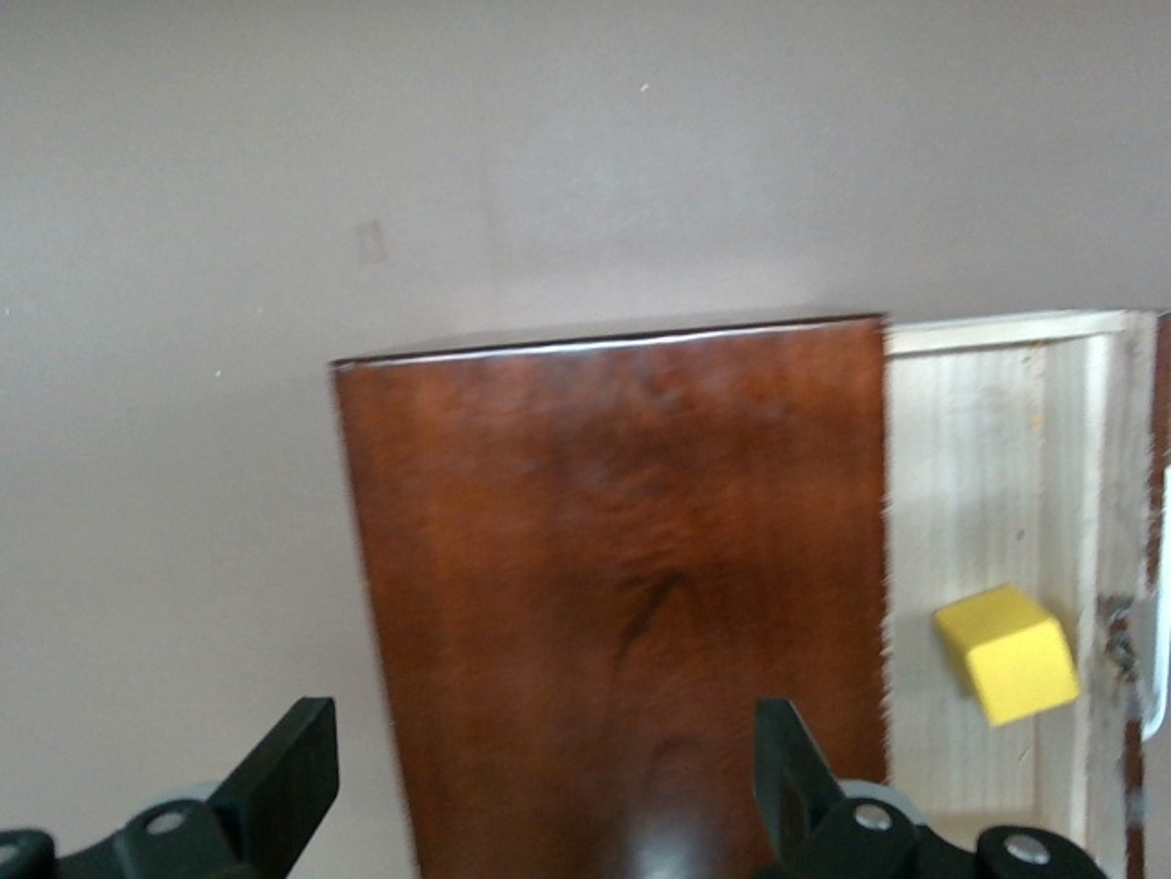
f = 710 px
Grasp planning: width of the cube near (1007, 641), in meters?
I'd estimate 0.06 m.

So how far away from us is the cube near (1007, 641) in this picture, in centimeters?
Looks like 37 cm.

